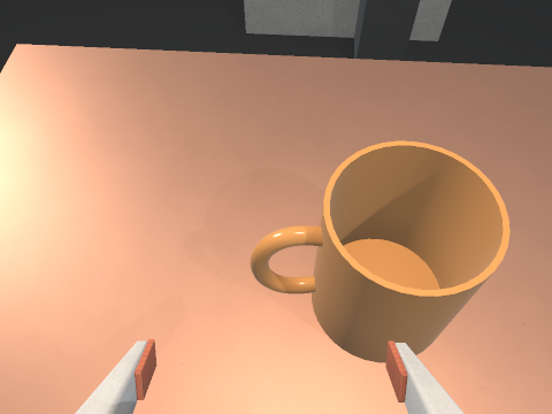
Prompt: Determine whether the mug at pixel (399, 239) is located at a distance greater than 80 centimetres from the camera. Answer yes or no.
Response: No

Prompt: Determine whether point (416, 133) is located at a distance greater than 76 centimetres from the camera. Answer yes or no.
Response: No

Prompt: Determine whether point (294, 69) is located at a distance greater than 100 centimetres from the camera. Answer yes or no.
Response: No

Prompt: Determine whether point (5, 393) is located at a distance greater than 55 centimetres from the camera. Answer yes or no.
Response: No

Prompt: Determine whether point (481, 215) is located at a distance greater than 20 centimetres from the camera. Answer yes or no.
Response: Yes

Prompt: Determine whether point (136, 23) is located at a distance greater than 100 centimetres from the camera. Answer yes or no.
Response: Yes

